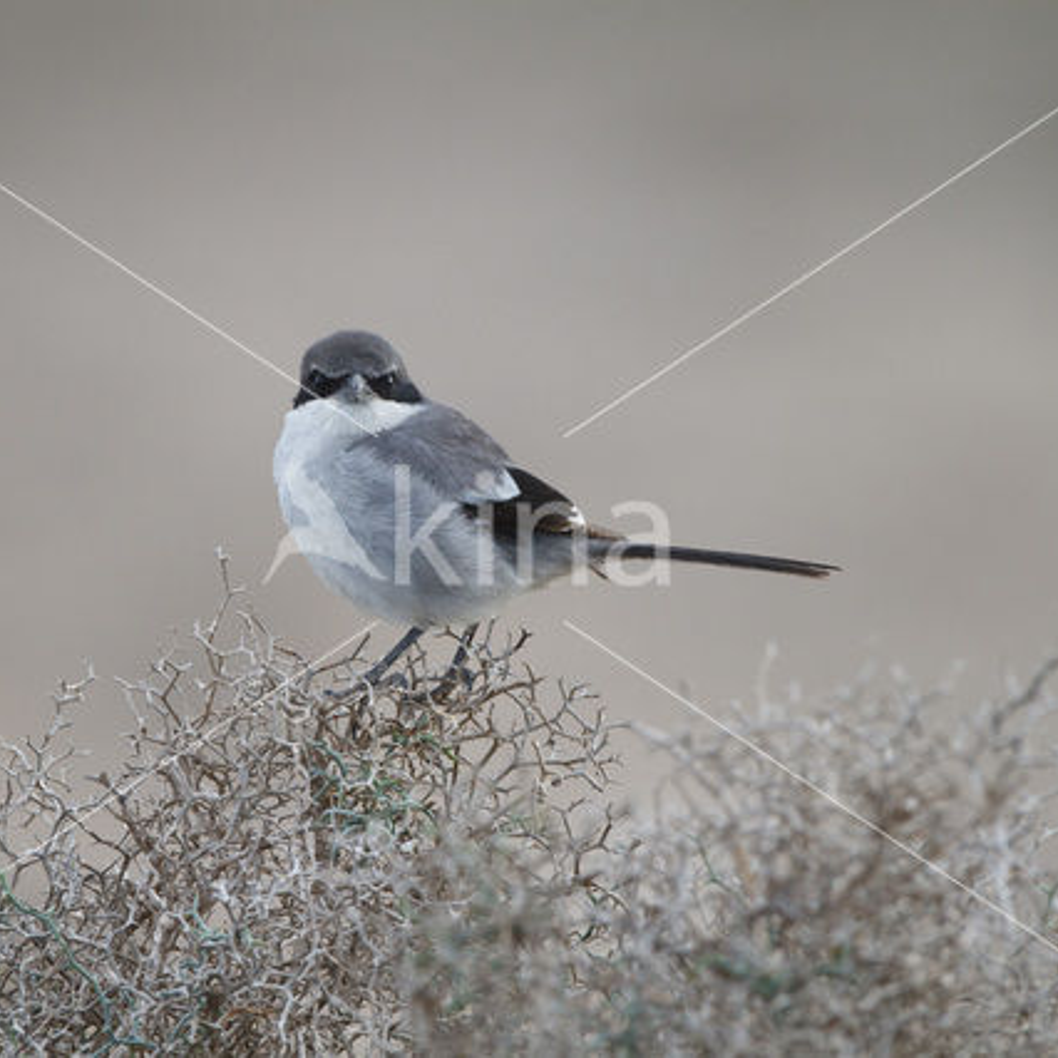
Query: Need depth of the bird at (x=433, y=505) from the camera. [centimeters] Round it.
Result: 91 cm
